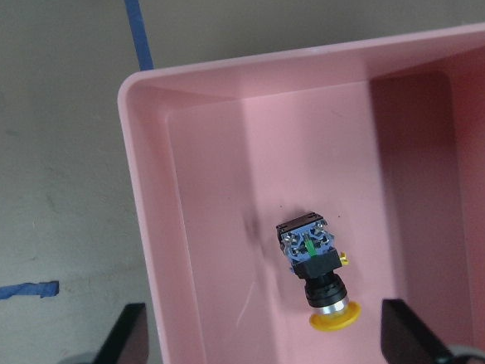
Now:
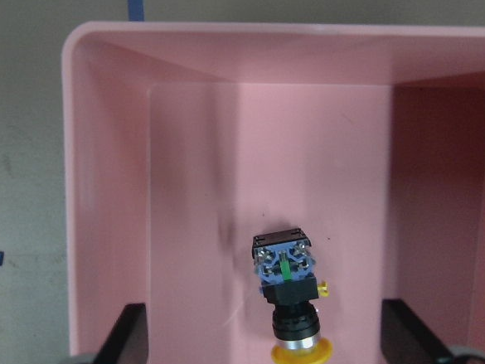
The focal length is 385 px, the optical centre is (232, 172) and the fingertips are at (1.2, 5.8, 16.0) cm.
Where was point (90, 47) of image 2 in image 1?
[136, 92]
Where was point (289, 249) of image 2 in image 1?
[310, 230]
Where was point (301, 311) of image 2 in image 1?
[329, 280]
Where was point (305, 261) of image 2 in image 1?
[325, 238]
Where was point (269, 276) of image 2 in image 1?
[298, 255]
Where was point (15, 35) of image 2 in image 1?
[40, 88]
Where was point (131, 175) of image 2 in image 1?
[168, 191]
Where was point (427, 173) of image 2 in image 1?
[409, 148]
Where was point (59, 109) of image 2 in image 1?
[88, 145]
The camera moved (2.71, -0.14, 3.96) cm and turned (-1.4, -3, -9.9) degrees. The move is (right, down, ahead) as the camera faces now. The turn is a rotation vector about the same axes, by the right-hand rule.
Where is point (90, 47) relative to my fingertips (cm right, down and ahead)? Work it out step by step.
In image 1: (136, 92)
Lens distortion: small
Corrected for the turn = (136, 92) rotated by (1.4, 3, 9.9) degrees = (172, 70)
Shift in x = 172 - 90 = 82 px
Pixels from centre = 172 - 232 = -60 px
Depth = (focal length * move right - pixels from centre * move ahead) / shift = (385 * 2.71 - (-60) * 3.96) / 82 = (1043.35 - (-237.6)) / 82 = 1280.95 / 82 = 15.6 cm
Right of the camera = (x - centre x) * depth / focal length = (90 - 232) * 15.6 / 385 = -5.8 cm
Down from the camera = (y - centre y) * depth / focal length = (47 - 172) * 15.6 / 385 = -5.1 cm
From the fingertips = (right, down, depth) - fingertips = (-5.8, -5.1, 15.6) - (1.2, 5.8, 16.0) = (-7.0, -10.9, -0.4) cm
If I closed now, would that point be between the fingertips? no
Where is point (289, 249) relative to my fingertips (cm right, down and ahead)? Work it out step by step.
In image 1: (310, 230)
Lens distortion: small
Corrected for the turn = (310, 230) rotated by (1.4, 3, 9.9) degrees = (320, 235)
Shift in x = 320 - 289 = 31 px
Pixels from centre = 320 - 232 = 88 px
Depth = (focal length * move right - pixels from centre * move ahead) / shift = (385 * 2.71 - 88 * 3.96) / 31 = (1043.35 - 348.48) / 31 = 694.87 / 31 = 22.4 cm
Right of the camera = (x - centre x) * depth / focal length = (289 - 232) * 22.4 / 385 = 3.3 cm
Down from the camera = (y - centre y) * depth / focal length = (249 - 172) * 22.4 / 385 = 4.5 cm
From the fingertips = (right, down, depth) - fingertips = (3.3, 4.5, 22.4) - (1.2, 5.8, 16.0) = (2.1, -1.3, 6.4) cm
If I closed now, would that point be between the fingertips? no
